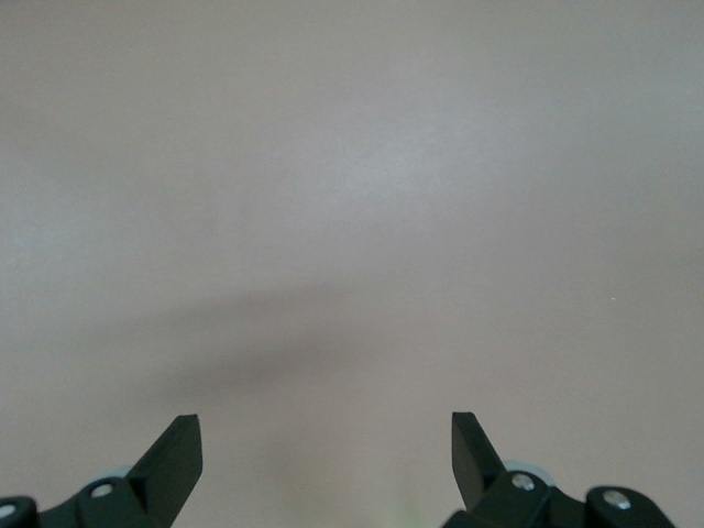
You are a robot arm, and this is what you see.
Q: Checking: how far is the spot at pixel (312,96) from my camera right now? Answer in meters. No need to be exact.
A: 0.61
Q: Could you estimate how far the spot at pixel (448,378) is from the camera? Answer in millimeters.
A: 656
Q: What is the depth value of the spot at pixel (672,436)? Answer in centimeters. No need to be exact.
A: 68
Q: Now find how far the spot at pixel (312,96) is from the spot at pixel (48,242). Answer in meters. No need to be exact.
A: 0.44
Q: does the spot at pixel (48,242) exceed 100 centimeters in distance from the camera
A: No.
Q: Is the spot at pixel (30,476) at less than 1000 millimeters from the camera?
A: Yes.
